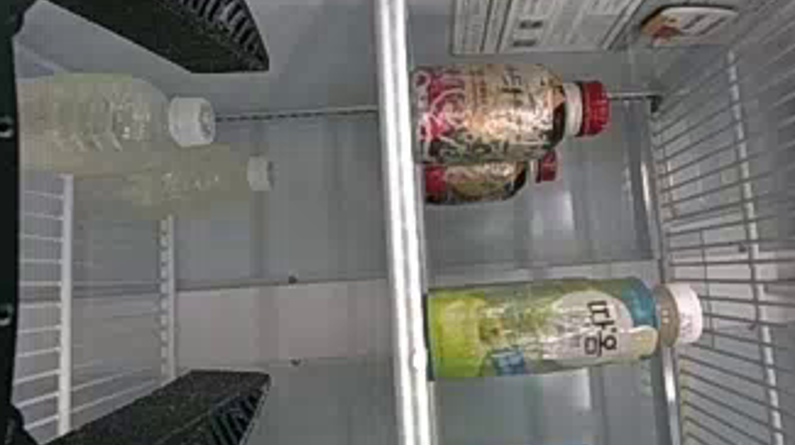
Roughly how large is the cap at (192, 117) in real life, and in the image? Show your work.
Real size ≈ 2.9 cm
Edge pixels: (192, 99), (192, 145)
Apparent size = 145 - 99 = 46 px
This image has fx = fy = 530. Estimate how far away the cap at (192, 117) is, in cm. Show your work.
Depth = focal length · real size / apparent size = 530 · 2.9 / 46 = 33.4 cm
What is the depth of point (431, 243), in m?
0.614
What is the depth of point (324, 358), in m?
0.594
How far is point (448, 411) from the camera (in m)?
0.597
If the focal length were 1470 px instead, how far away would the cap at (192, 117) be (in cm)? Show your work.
Depth = focal length · real size / apparent size = 1470 · 2.9 / 46 = 92.7 cm
